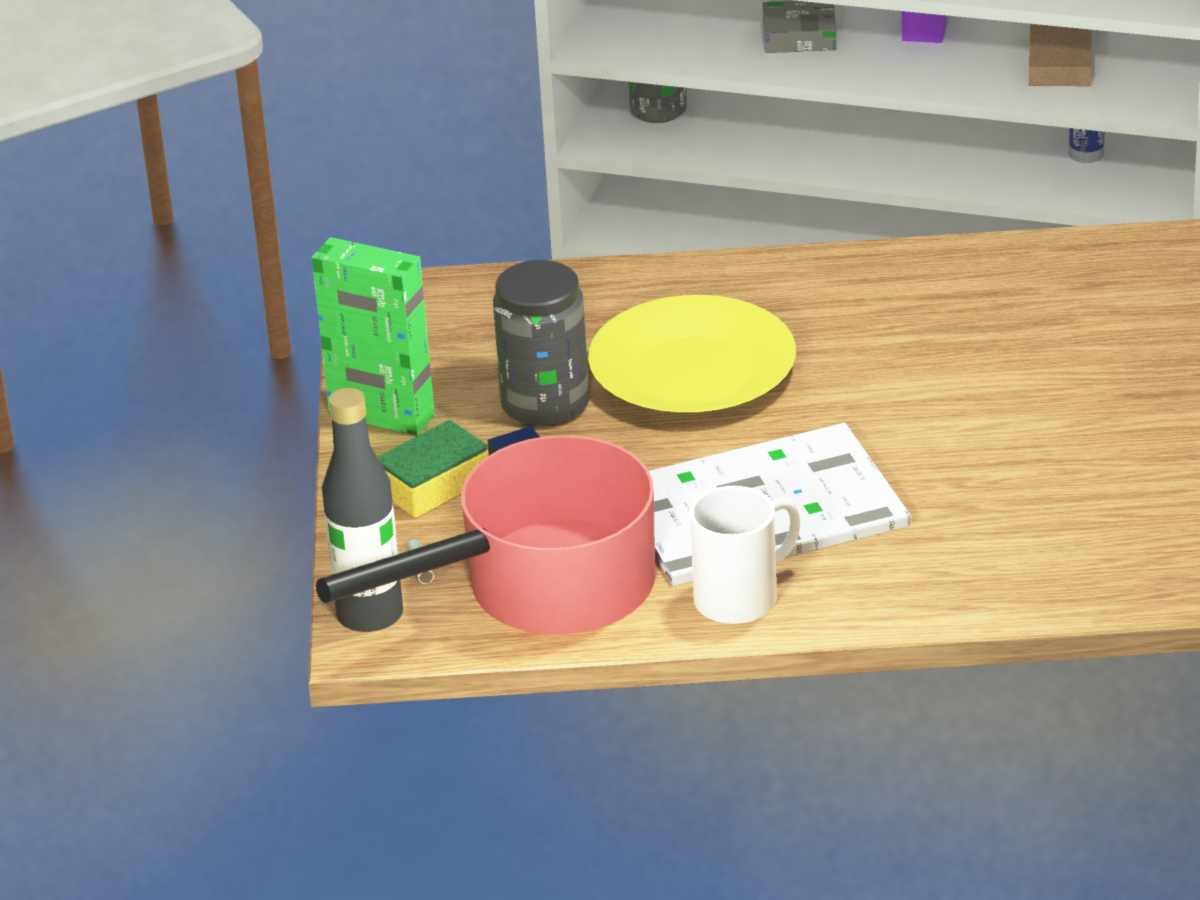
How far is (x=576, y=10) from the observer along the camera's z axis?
4.656 metres

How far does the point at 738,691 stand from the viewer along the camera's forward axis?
4245mm

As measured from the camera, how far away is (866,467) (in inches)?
137.04

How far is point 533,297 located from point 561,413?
0.414 feet

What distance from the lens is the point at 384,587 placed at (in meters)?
3.317

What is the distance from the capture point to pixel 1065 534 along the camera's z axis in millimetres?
3403

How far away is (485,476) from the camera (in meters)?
3.383

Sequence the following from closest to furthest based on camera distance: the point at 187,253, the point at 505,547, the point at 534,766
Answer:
the point at 505,547 < the point at 534,766 < the point at 187,253

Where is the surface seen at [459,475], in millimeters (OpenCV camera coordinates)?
(-129, 23, 3483)

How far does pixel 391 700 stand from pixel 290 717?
3.164ft

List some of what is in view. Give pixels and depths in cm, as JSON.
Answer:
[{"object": "sponge", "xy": [432, 467], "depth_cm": 346.6}, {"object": "bottle", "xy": [359, 514], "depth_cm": 326.3}]

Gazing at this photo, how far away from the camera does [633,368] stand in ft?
11.951

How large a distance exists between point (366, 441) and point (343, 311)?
0.309 meters

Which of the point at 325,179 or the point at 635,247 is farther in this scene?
the point at 325,179

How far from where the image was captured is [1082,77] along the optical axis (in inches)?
175.62

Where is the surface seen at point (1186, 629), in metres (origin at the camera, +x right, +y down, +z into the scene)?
(0.510, 0.156, 3.289)

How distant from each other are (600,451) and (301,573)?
1.132m

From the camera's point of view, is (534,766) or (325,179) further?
(325,179)
